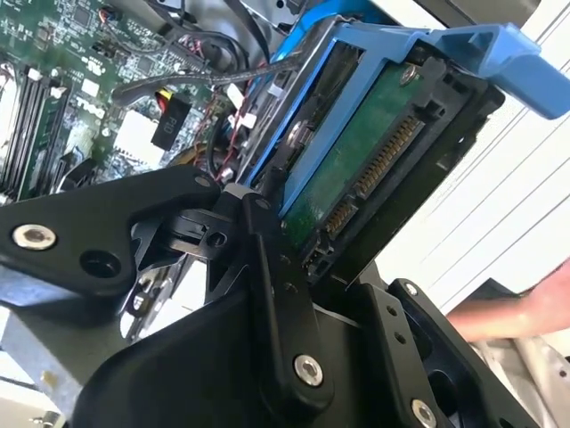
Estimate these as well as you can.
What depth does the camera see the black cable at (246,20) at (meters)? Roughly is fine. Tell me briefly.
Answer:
Close to 0.22 m.
